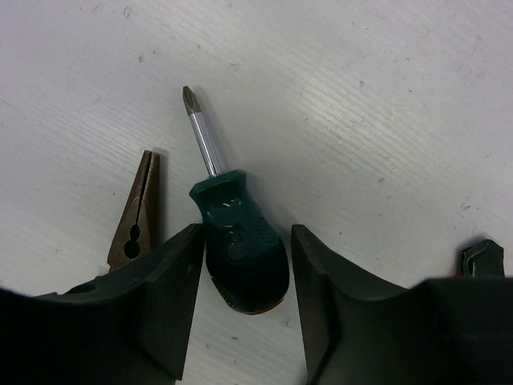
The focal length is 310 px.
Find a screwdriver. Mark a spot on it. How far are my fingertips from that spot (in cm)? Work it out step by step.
Where the fingertips would meet: at (246, 231), depth ≈ 14.9 cm
Screwdriver: at (246, 254), depth ≈ 12.9 cm
Ahead = object depth - fingertip depth = 12.9 - 14.9 = -2.0 cm
Right of the fingertips ≈ 0.1 cm
Down from the fingertips ≈ 0.7 cm
Straight-line distance = sqrt(ahead^2 + right^2 + down^2) = sqrt((-2.0)^2 + 0.1^2 + 0.7^2) = 2.1 cm
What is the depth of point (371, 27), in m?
0.13
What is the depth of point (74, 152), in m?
0.14
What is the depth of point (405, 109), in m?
0.14
